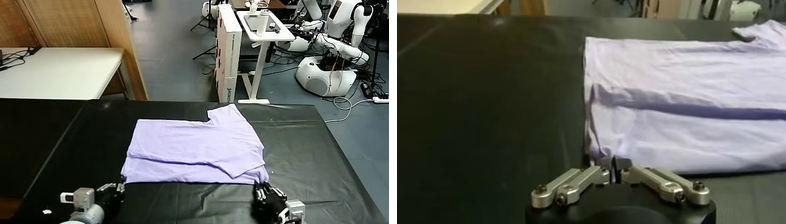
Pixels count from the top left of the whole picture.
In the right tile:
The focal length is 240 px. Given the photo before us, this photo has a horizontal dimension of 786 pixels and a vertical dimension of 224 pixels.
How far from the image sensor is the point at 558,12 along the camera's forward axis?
2416 millimetres

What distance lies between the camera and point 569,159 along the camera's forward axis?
274 mm

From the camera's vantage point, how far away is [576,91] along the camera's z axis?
334 millimetres

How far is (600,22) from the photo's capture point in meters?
0.479

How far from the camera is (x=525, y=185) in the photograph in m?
0.240

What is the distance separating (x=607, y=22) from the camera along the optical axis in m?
0.478

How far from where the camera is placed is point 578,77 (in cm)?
35.5
